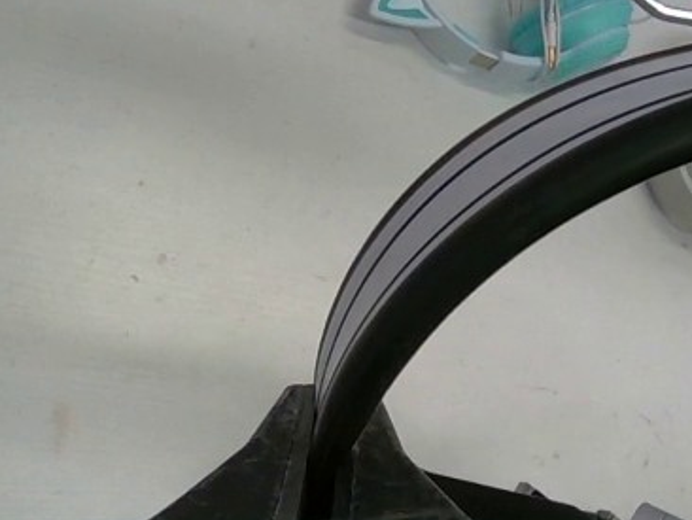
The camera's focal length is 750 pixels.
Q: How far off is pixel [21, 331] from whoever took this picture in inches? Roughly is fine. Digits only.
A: 16
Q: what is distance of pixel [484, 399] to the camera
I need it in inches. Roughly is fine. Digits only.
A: 21
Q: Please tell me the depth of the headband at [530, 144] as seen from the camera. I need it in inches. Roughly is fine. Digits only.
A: 4
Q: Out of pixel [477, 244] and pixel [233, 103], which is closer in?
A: pixel [477, 244]
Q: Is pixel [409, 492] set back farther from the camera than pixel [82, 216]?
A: no
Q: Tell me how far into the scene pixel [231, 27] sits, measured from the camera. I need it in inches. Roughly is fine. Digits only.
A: 19
